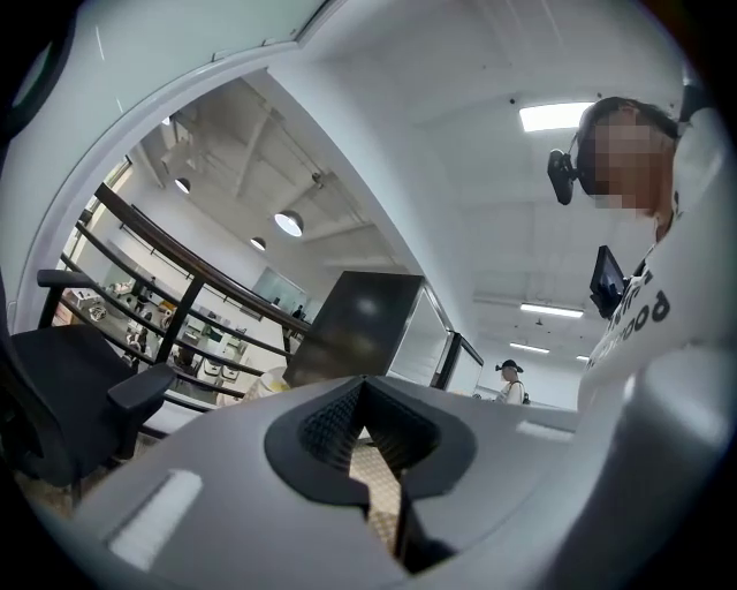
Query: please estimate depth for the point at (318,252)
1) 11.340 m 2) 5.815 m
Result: 2)
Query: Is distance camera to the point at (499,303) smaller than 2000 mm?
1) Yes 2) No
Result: 2)
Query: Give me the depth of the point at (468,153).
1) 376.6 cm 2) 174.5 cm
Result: 2)
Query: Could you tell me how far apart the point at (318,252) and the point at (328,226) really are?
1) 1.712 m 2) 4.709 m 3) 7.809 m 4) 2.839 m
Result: 1)
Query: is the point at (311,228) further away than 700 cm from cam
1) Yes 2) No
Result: 2)
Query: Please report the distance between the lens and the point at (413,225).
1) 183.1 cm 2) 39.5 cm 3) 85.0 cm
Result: 1)
